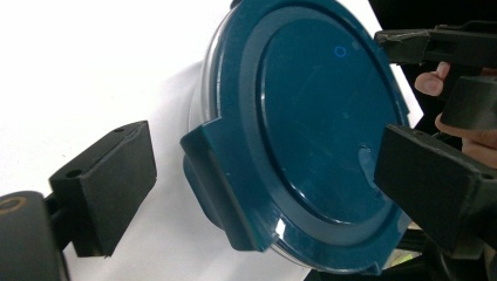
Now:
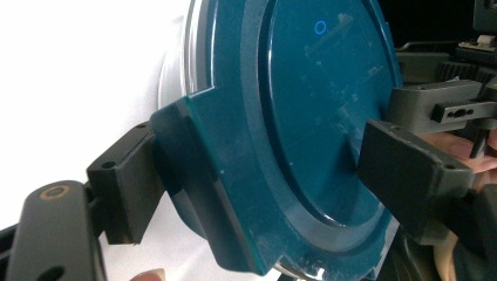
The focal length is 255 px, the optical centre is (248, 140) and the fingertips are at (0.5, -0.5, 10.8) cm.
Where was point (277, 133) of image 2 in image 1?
[271, 149]
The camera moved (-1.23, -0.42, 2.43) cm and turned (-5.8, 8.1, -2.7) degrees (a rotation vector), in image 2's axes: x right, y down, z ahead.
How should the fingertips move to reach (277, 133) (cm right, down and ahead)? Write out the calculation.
Match in image 1: (271, 149)
Lens distortion: small
With the camera's turn undone = (271, 149) rotated by (5.8, -8.1, 2.7) degrees = (235, 123)
Parallax in x = 235 − 277 = -42 px
Pixels from centre = 235 − 248 = -13 px
Depth = (focal length × move right − pixels from centre × move ahead) / parallax = (255 × (-1.23) − (-13) × 2.43) / (-42) = (-313.65 − (-31.59)) / (-42) = -282.06 / (-42) = 6.7 cm
Right of the camera = (x − centre x) × depth / focal length = (277 − 248) × 6.7 / 255 = 0.8 cm
Down from the camera = (y − centre y) × depth / focal length = (133 − 140) × 6.7 / 255 = -0.2 cm
From the fingertips = (right, down, depth) − fingertips = (0.8, -0.2, 6.7) − (0.5, -0.5, 10.8) = (0.3, 0.3, -4.1) cm
Between the fingers? maybe
